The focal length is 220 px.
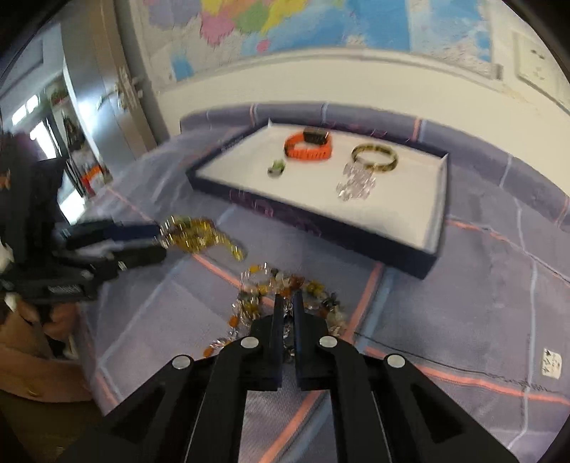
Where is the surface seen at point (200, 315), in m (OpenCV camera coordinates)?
(-0.068, 0.053, 0.156)

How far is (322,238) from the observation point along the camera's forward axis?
18.4 centimetres

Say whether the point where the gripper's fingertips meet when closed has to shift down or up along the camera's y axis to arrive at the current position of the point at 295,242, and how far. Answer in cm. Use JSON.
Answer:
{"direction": "up", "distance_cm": 4.0}

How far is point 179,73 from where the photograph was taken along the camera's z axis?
1.424 feet

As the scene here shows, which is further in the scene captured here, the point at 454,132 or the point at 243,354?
the point at 454,132

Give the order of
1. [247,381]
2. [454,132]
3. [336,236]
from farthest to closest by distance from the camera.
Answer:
[454,132] → [336,236] → [247,381]

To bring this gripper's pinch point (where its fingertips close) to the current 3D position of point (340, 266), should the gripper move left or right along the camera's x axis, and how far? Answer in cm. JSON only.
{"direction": "right", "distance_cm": 4.1}

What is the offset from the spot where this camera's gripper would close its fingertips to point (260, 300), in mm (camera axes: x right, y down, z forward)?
(-20, 3, 28)

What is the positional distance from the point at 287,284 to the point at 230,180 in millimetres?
179

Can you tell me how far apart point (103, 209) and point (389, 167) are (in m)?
0.49

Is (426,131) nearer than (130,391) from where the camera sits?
No

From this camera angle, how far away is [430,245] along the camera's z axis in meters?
0.15

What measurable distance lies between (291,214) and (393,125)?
0.831ft

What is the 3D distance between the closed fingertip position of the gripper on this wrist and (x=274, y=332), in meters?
0.04

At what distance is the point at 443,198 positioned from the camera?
17.2 centimetres

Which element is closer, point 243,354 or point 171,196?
point 243,354

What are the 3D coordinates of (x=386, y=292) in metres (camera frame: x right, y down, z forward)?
(0.072, 0.033, 0.144)

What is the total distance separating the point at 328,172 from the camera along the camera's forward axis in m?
0.25

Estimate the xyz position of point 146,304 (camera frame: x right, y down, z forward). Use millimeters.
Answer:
(-130, 54, 169)

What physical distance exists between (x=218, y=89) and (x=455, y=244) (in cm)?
58.2

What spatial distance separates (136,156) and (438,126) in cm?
94.6

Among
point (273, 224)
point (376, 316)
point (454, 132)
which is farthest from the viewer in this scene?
point (454, 132)

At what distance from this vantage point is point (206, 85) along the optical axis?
0.44 metres

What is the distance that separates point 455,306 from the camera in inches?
4.83

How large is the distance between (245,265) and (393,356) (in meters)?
0.14

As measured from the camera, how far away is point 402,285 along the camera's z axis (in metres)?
0.14

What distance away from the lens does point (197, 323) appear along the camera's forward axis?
151mm
